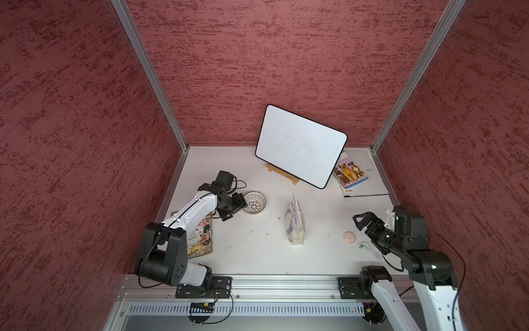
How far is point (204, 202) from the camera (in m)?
0.570
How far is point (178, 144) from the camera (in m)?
1.221
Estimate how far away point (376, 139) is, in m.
1.207
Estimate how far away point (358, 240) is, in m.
0.873
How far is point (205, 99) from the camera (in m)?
1.024
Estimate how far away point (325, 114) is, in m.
1.097
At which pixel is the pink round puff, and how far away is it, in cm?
(349, 237), 86.5 cm
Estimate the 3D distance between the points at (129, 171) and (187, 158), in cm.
39.9
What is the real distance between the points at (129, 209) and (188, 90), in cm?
60.0
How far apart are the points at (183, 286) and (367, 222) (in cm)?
69.8
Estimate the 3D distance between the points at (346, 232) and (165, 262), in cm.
73.2
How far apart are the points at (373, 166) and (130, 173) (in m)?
1.201
